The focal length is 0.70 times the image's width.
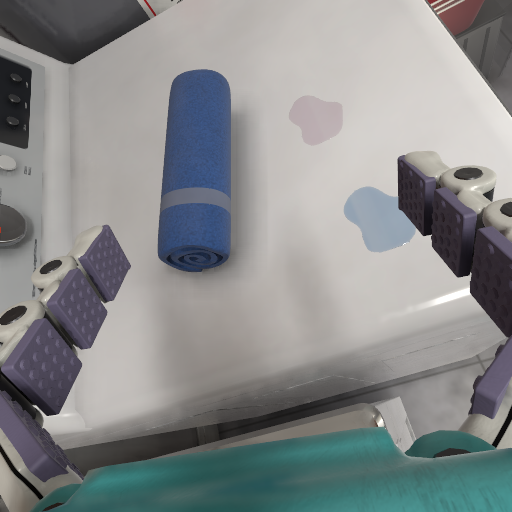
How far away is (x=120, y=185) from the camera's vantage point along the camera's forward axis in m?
0.540

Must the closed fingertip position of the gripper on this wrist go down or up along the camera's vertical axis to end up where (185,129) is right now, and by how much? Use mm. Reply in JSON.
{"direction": "up", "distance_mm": 129}

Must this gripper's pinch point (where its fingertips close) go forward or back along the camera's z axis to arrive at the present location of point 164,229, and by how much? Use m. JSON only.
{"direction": "forward", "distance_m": 0.231}

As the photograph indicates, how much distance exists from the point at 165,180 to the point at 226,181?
68 mm

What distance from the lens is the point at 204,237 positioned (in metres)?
0.367

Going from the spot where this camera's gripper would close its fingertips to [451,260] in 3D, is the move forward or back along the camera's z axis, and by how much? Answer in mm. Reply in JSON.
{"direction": "back", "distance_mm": 39}

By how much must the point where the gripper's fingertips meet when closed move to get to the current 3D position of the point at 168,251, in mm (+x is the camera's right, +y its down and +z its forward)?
(-89, 12, 225)

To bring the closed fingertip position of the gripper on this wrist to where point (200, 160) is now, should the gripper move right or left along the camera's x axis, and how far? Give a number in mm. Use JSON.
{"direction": "left", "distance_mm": 60}

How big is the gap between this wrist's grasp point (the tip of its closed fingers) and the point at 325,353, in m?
0.260

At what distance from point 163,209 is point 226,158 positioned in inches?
3.73

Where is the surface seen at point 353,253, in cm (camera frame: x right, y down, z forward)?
(10.3, -0.3, 38.2)

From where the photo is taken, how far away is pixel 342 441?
47mm

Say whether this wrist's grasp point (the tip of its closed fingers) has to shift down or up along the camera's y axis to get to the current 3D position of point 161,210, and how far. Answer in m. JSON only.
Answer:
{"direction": "up", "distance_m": 0.033}

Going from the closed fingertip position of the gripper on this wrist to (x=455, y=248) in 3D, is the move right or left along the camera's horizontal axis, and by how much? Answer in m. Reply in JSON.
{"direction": "right", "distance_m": 0.059}

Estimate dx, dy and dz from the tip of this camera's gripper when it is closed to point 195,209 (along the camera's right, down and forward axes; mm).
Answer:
(-62, -32, 228)

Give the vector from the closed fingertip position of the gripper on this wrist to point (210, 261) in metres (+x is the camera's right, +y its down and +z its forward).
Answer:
(-0.049, 0.023, 0.255)

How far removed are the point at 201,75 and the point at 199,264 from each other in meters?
0.234

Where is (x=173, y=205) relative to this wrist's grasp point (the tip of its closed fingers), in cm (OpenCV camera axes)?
(-8.6, -3.7, 23.5)

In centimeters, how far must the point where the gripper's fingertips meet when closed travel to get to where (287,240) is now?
26.8

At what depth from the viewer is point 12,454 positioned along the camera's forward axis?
7.0 centimetres
